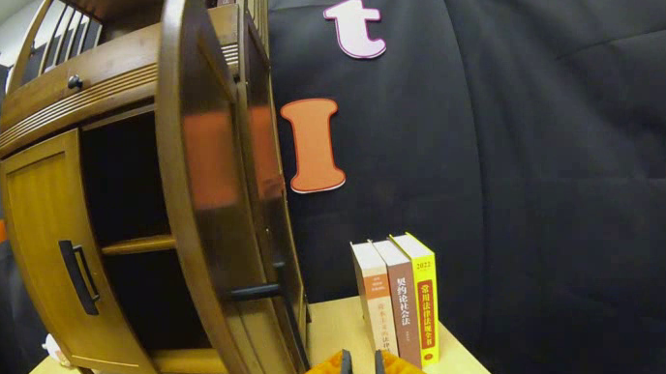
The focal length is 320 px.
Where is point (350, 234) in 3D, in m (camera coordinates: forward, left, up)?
(1.024, -0.059, -0.180)

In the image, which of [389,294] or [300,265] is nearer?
[389,294]

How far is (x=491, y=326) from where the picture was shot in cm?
100.0

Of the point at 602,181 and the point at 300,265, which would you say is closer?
the point at 602,181

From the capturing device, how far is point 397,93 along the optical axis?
3.363 feet

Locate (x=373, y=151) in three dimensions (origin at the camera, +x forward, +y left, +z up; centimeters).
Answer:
(102.1, -13.3, 13.6)

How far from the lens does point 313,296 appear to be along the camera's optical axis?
3.337 feet

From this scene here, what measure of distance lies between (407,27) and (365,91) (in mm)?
372

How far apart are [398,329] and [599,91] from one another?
2.625ft

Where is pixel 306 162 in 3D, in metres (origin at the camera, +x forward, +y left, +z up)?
(0.998, 0.087, 0.089)

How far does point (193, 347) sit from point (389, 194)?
2.581ft

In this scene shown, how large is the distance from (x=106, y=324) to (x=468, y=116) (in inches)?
49.72

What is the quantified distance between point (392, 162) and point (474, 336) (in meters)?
0.885

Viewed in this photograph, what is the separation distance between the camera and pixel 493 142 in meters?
0.986

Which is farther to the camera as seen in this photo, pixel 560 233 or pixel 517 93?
pixel 517 93

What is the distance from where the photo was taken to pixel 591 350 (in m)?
0.517

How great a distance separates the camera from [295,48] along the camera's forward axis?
0.980 m

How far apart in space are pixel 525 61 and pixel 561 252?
2.260 ft

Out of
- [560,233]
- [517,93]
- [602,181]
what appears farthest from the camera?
[517,93]

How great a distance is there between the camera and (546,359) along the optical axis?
2.252ft

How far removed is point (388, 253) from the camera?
0.558 metres

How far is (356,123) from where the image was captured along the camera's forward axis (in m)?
1.014

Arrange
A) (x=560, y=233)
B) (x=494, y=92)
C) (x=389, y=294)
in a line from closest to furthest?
(x=389, y=294), (x=560, y=233), (x=494, y=92)
